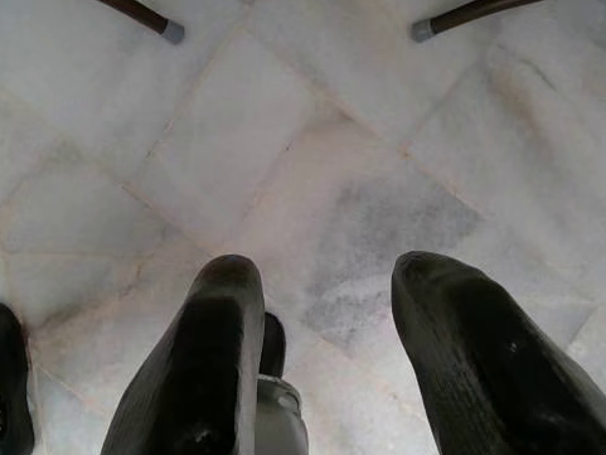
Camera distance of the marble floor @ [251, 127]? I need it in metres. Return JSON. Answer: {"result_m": 0.659}
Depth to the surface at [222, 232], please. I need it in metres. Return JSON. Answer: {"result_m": 0.641}
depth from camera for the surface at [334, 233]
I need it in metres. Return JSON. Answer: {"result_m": 0.649}
